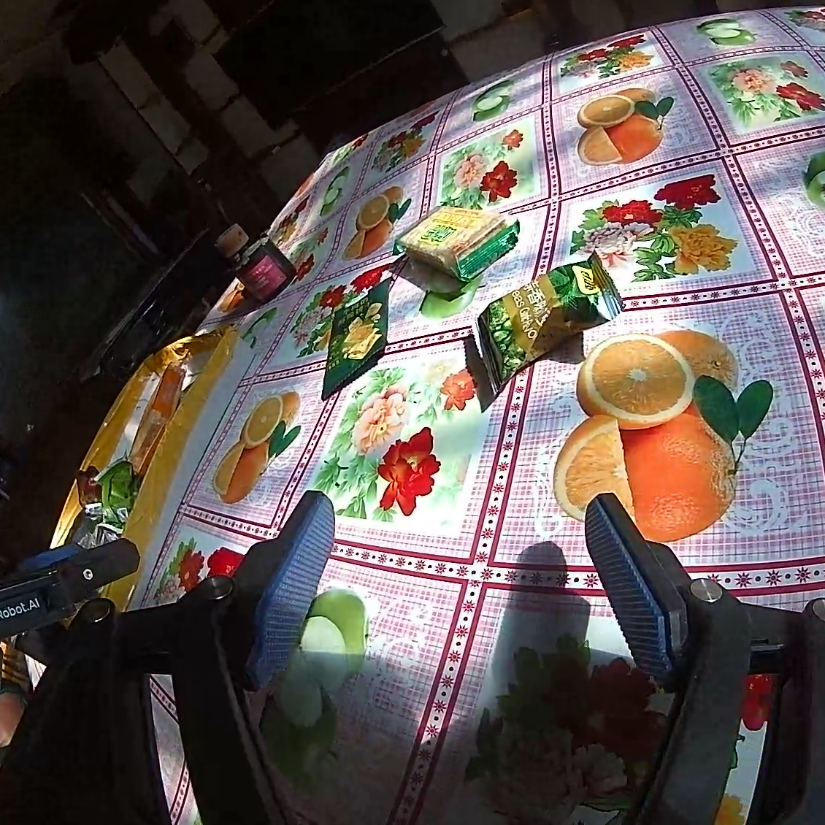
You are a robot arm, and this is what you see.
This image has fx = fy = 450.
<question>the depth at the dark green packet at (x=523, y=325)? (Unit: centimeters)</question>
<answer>That's 18.8 centimeters.</answer>
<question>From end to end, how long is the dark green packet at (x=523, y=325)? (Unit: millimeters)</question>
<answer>69 millimeters or so.</answer>
